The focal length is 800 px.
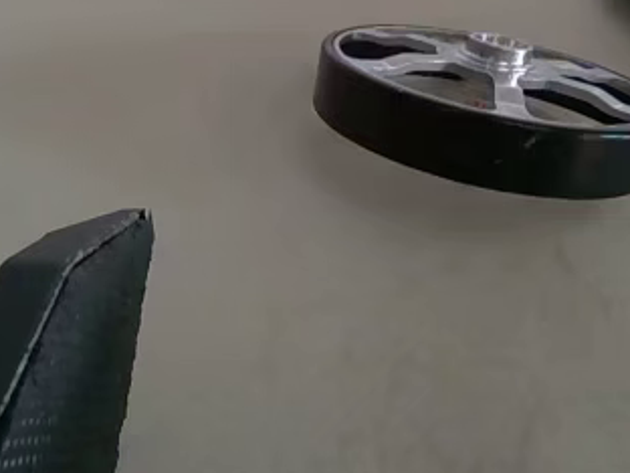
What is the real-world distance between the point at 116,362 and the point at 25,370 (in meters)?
0.02

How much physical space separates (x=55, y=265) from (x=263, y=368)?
80 mm

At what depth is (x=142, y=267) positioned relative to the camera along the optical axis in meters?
0.10

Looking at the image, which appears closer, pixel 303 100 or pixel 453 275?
pixel 453 275

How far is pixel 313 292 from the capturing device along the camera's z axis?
167 millimetres

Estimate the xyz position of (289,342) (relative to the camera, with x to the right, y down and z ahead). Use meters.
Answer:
(-0.005, 0.020, 0.156)

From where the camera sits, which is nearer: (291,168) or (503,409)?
(503,409)

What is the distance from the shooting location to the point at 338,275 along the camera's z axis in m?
0.17

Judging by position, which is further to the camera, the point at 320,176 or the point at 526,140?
the point at 320,176

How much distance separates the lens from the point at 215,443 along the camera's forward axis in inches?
5.43

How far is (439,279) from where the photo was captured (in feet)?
0.57

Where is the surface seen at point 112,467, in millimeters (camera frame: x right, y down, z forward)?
(-21, 24, 85)

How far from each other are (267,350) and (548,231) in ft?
0.25

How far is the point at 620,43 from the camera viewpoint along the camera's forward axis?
0.848ft

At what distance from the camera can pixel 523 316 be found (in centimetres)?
16.7

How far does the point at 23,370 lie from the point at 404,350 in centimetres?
10.1

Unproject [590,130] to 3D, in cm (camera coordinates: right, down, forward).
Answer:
(5.5, -2.1, 15.9)

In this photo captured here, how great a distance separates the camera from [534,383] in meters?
0.15

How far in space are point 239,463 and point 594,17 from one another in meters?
0.21

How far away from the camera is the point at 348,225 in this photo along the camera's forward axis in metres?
0.18
